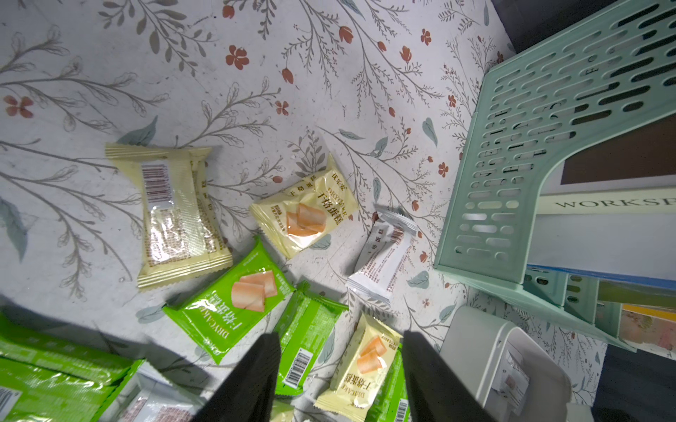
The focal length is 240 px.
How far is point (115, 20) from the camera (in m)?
0.149
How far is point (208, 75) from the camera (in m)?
0.173
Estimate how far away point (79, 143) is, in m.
0.141
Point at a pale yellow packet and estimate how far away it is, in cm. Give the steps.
Location: (357, 380)
Opposite edges: (340, 360), (383, 382)
Size in the image = sqrt((383 - 340)**2 + (382 - 360)**2) = 48 px
Physical size ~ 4.5 cm
Depth = focal length * physical size / size in the image = 240 * 4.5 / 48 = 22.5 cm
